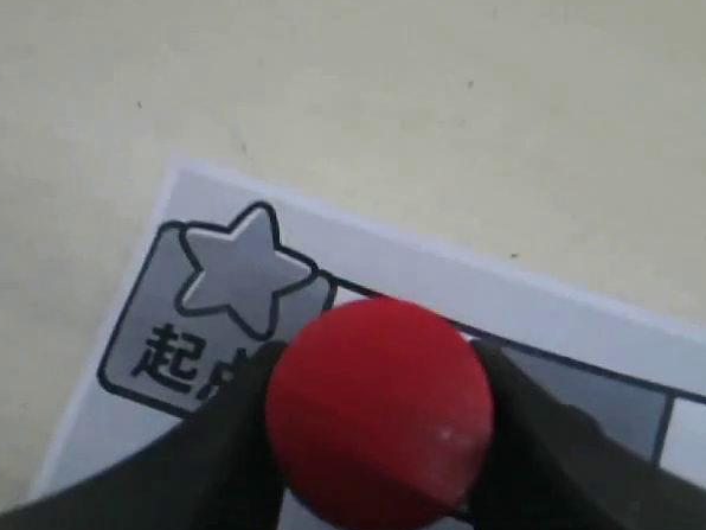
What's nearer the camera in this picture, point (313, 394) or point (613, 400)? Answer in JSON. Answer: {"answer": "point (313, 394)"}
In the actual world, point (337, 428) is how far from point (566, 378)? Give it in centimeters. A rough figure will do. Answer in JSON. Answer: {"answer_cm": 9}
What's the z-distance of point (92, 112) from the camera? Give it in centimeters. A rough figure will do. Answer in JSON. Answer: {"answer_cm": 18}
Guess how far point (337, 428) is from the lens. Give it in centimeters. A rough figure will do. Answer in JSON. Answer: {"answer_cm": 9}
